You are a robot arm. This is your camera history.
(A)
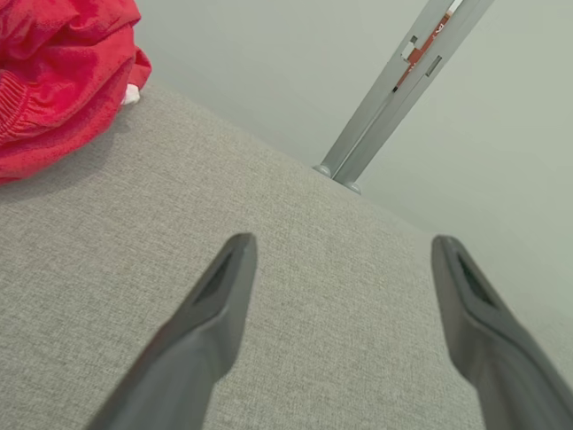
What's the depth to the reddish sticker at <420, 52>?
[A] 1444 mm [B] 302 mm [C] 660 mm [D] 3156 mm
C
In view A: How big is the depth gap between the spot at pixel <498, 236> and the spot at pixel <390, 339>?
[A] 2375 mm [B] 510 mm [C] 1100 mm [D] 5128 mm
B
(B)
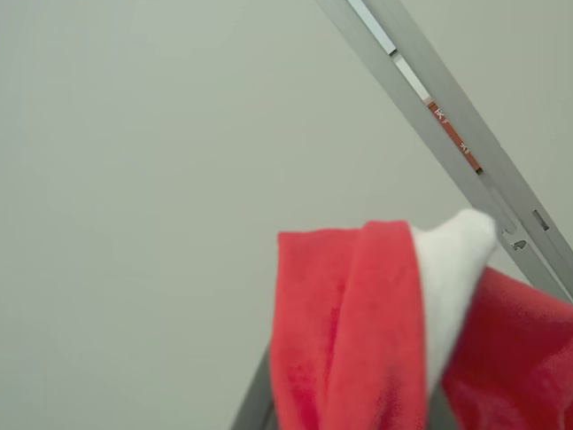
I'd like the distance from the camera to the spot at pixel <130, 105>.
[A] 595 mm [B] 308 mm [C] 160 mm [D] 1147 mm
A
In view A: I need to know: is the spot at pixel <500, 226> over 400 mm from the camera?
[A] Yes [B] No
A
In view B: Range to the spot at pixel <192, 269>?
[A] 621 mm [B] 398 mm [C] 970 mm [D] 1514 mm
A
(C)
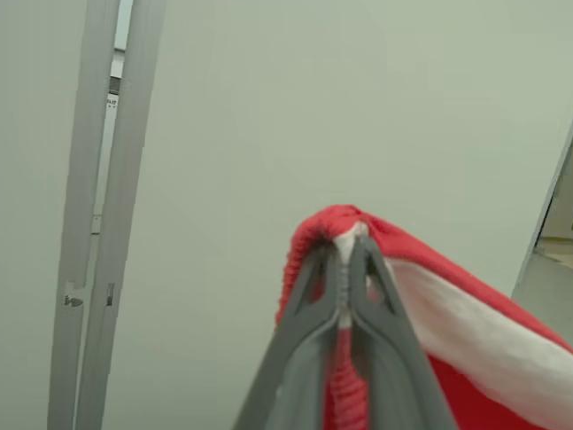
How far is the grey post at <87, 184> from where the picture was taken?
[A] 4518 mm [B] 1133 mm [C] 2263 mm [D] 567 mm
D
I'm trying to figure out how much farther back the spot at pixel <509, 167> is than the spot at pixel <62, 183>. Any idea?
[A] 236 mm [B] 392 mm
B
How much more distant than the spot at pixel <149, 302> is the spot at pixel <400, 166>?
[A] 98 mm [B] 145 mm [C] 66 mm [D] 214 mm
B
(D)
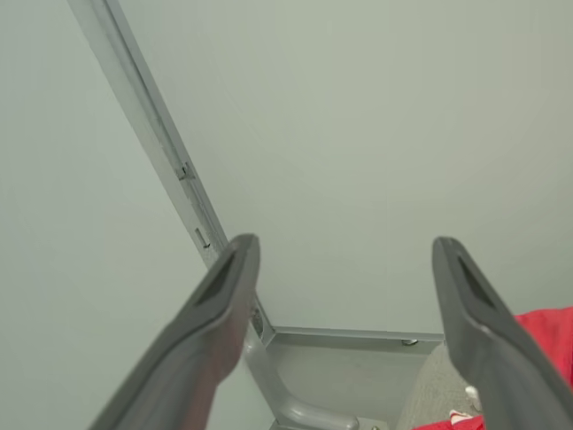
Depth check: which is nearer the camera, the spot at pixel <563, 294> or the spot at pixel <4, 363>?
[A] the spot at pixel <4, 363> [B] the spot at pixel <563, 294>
A
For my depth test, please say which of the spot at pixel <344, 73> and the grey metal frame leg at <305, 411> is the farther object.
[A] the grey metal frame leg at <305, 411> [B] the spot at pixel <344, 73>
A
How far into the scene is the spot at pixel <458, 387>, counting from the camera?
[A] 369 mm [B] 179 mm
A
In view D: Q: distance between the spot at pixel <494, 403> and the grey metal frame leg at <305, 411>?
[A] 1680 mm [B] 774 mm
B
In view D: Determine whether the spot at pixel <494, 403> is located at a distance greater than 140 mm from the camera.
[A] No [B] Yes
A
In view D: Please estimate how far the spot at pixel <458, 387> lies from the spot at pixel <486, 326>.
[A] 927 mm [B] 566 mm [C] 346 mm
C
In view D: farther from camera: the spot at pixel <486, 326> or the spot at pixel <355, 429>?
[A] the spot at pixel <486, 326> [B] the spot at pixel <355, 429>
B
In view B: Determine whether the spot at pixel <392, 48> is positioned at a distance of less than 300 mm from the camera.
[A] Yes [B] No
B
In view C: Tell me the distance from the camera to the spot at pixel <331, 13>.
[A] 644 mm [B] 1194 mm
A
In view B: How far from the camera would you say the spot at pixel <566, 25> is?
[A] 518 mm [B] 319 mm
A
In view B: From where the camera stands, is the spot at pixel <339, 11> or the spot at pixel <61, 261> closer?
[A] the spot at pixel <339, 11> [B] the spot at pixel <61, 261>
A
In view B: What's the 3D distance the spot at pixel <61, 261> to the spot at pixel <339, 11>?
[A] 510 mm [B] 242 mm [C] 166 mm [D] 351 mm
A
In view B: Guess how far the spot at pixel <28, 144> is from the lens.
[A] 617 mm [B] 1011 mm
A
